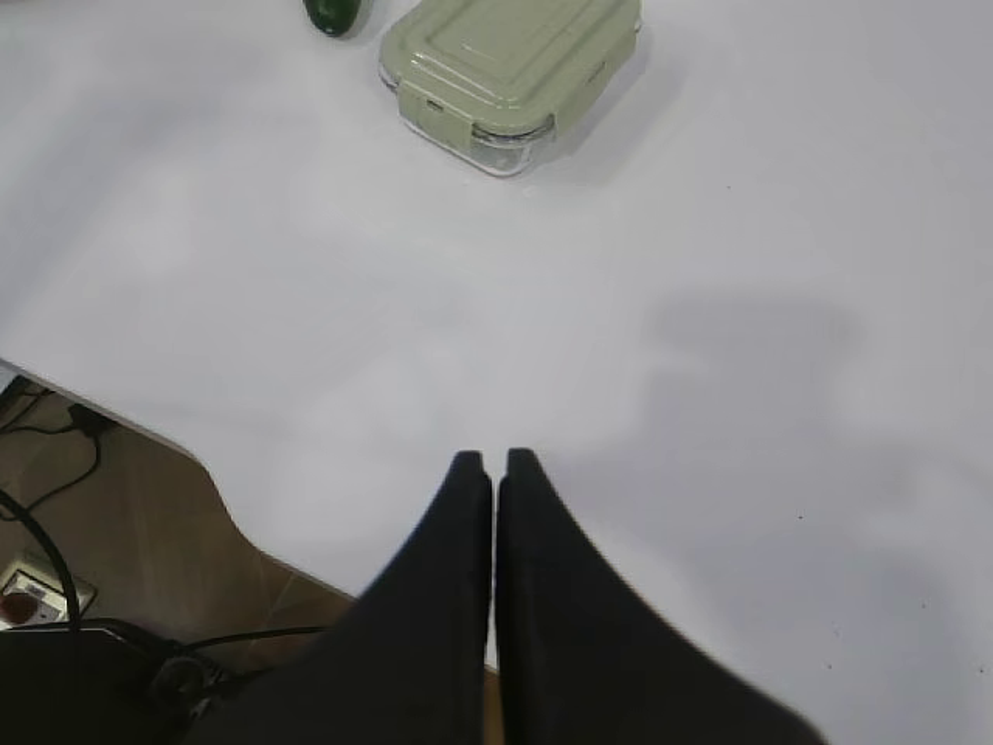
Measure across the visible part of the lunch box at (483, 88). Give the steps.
Actual size: about 11.8 cm
Endpoints: (390, 88), (605, 88)
Apparent size = 605 - 390 = 215 px
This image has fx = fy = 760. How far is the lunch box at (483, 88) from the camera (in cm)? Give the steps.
Depth = focal length * actual size / apparent size = 760 * 11.8 / 215 = 41.7 cm
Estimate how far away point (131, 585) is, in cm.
103.4
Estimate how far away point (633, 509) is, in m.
0.336
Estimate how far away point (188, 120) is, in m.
0.428
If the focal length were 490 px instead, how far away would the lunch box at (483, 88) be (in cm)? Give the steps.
Depth = focal length * actual size / apparent size = 490 * 11.8 / 215 = 26.9 cm
